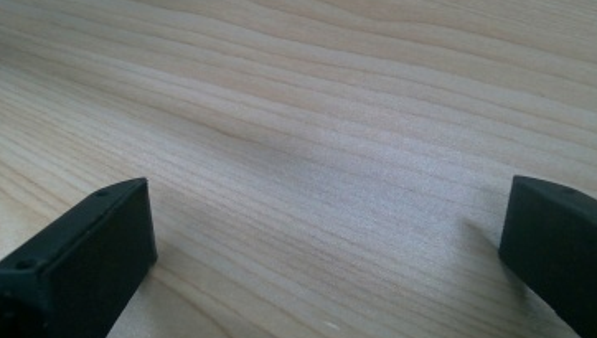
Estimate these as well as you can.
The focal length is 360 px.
Could you estimate how far the point at (498, 25) is from the camera in centimeters?
Answer: 13.3
Camera-to-point at (535, 317) range in centimeters?
Answer: 9.0
Tell me the distance from the viewpoint to the point at (467, 228). Answer in centimeters.
Answer: 9.9
I need the actual distance from the point at (535, 317) to the point at (353, 322), not the on-screen one. Answer in centimeters.
Answer: 4.5
Find the depth of the point at (380, 277). Answer in centimeters.
Answer: 9.3
At what distance from the camera does the point at (416, 286) appear in centimeters?
Answer: 9.2
